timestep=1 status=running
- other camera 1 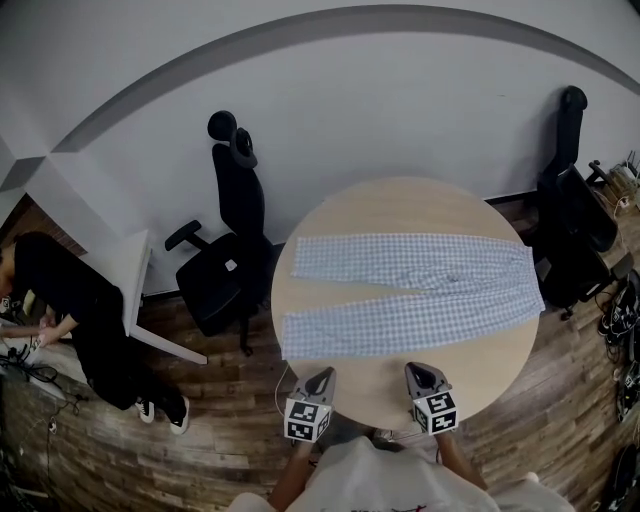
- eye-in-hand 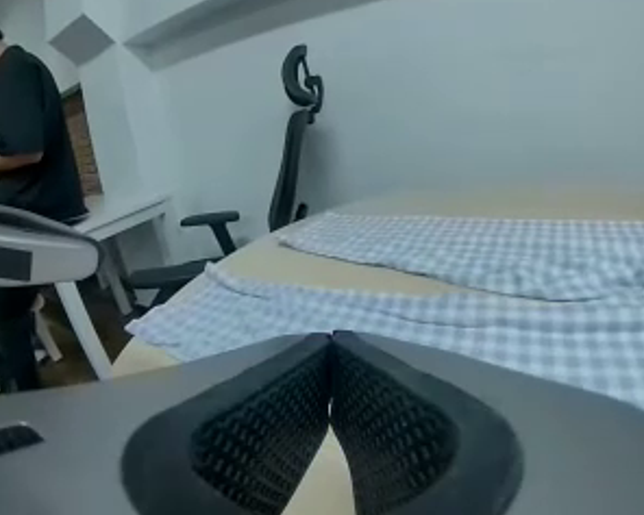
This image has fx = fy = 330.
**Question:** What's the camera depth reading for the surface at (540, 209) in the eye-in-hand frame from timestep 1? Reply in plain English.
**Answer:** The surface at (540, 209) in the eye-in-hand frame from timestep 1 sits about 525 mm away.

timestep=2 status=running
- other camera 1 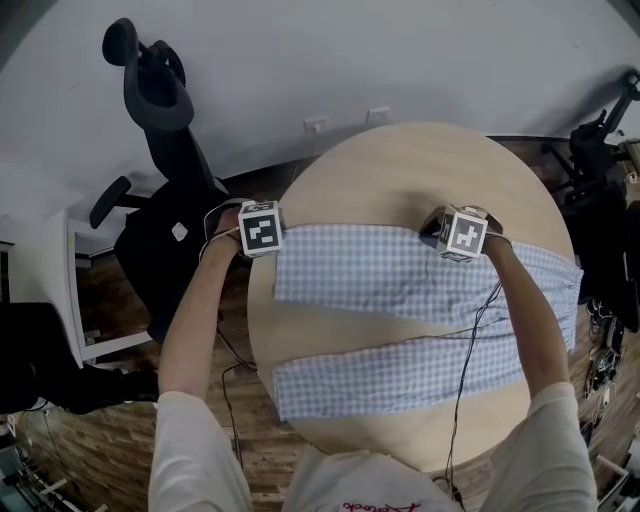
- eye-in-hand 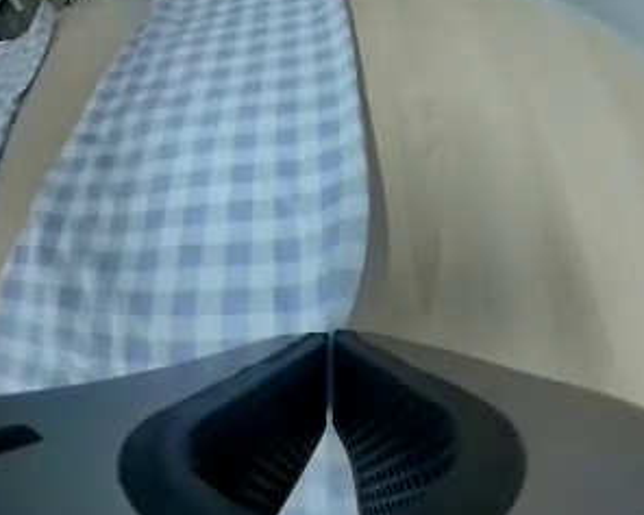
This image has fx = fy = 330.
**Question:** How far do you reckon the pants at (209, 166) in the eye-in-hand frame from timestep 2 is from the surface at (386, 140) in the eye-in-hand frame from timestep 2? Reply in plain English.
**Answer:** Estimated: 92 mm.

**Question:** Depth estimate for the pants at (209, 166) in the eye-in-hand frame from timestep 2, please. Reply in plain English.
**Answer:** 163 mm.

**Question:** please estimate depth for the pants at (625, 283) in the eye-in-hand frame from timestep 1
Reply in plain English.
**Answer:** 296 mm or so.

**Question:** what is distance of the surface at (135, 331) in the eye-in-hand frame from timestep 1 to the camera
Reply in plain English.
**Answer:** The camera is 411 mm from the surface at (135, 331) in the eye-in-hand frame from timestep 1.

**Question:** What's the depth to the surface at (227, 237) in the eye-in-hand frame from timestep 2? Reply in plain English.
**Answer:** I'd estimate 149 mm.

